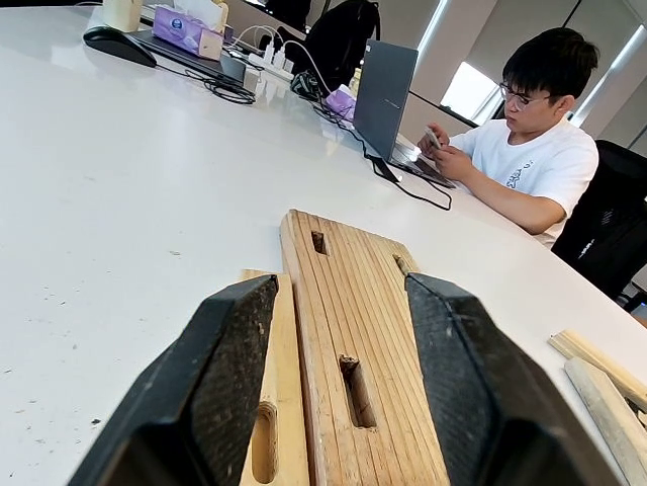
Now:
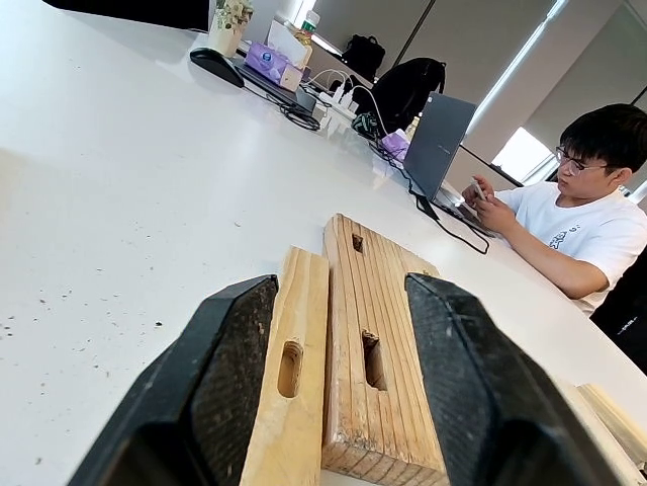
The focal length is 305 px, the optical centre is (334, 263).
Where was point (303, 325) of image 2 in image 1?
[272, 374]
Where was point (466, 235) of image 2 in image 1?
[427, 193]
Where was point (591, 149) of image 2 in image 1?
[534, 80]
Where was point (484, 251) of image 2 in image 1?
[448, 207]
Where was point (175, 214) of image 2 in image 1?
[92, 262]
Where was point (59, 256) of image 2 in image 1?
out of view
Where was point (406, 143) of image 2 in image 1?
[352, 99]
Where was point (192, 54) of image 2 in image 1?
[86, 37]
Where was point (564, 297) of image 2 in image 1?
[527, 235]
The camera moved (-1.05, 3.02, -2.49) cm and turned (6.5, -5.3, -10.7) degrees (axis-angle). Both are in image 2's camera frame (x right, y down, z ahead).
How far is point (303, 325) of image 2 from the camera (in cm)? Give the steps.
In image 1: (272, 374)
Lens distortion: small
Without the rotation = (272, 374) rotated by (-6.5, 5.3, 10.7) degrees = (275, 401)
Disparity in y = 401 - 325 = 76 px
Pixels from centre = 401 - 263 = 138 px
Depth = (focal length * move down - pixels from centre * move ahead) / disparity = (305 * 3.02 - 138 * (-2.49)) / 76 = (921.1 - (-343.62)) / 76 = 1264.72 / 76 = 16.6 cm
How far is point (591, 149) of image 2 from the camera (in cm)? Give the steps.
In image 1: (534, 80)
Lens distortion: small
Without the rotation = (534, 80) rotated by (-6.5, 5.3, 10.7) degrees = (593, 156)
Disparity in y = 156 - 149 = 7 px, too small to triangulate
Estimated depth ~ 80.3 cm
